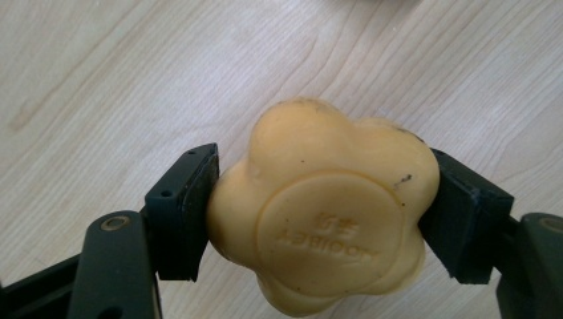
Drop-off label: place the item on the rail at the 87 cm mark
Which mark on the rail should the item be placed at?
The 87 cm mark

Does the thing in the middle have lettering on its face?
Yes, it does

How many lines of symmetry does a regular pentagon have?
A regular pentagon has five lines of symmetry.

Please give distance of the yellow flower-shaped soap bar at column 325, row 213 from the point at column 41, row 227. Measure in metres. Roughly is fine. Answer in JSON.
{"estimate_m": 0.19}

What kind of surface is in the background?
It is a light surface with a wood-grain pattern.

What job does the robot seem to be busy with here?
Gripping a yellow flower-shaped object

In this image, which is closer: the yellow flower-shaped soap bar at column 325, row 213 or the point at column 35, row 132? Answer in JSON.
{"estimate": "yellow flower-shaped soap bar at column 325, row 213"}

